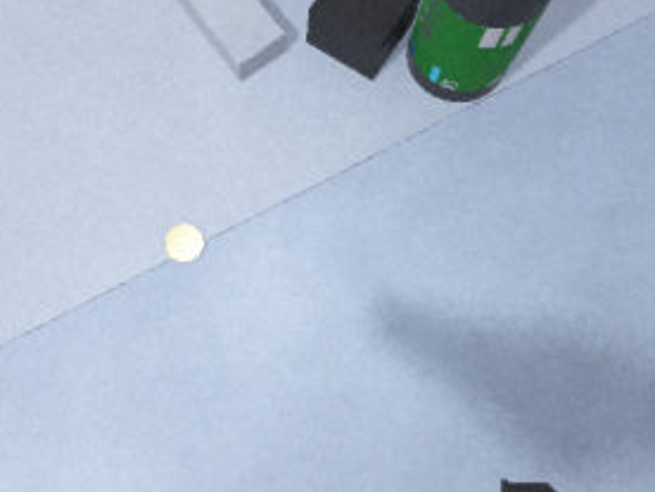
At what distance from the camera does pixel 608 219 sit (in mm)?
456

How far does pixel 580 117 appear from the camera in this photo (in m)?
0.467

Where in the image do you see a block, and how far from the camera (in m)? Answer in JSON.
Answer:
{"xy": [364, 13], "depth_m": 0.425}

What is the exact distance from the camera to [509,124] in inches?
18.26

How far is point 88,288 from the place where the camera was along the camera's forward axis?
42.9 centimetres

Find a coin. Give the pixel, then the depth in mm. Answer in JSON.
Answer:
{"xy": [183, 243], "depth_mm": 434}

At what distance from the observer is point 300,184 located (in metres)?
0.447

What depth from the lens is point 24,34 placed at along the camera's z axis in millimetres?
455

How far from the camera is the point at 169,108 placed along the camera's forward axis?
451mm
